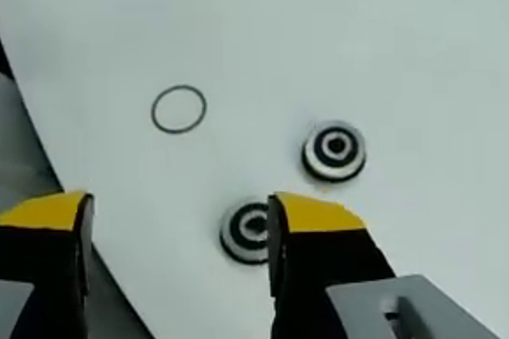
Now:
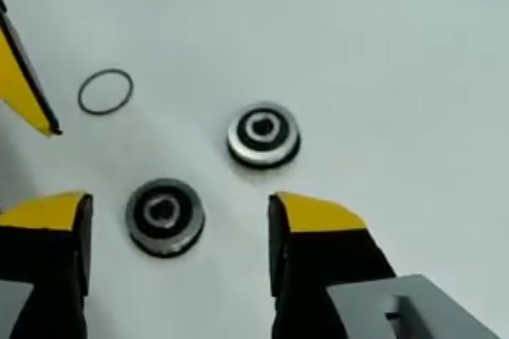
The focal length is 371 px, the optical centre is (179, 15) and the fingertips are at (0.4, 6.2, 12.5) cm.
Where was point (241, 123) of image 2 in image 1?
[317, 142]
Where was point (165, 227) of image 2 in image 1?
[259, 239]
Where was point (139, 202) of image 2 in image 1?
[234, 218]
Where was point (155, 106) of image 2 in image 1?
[230, 123]
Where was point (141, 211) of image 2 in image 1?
[236, 226]
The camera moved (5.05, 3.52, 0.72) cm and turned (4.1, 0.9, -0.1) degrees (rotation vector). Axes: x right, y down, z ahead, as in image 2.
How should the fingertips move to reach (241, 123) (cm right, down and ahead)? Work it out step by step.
Match in image 1: (317, 142)
Lens distortion: too large to triangulate
Depth ≈ 20.9 cm
Right of the camera ≈ 3.6 cm
Down from the camera ≈ 6.4 cm
From the fingertips = (right, down, depth) - fingertips = (3.6, 6.4, 20.9) - (0.4, 6.2, 12.5) = (3.2, 0.2, 8.4) cm
Between the fingers? no
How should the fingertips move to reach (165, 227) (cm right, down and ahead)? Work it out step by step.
Match in image 1: (259, 239)
Lens distortion: too large to triangulate
Depth ≈ 16.5 cm
Right of the camera ≈ -0.7 cm
Down from the camera ≈ 10.7 cm
From the fingertips = (right, down, depth) - fingertips = (-0.7, 10.7, 16.5) - (0.4, 6.2, 12.5) = (-1.1, 4.5, 4.0) cm
Between the fingers? no
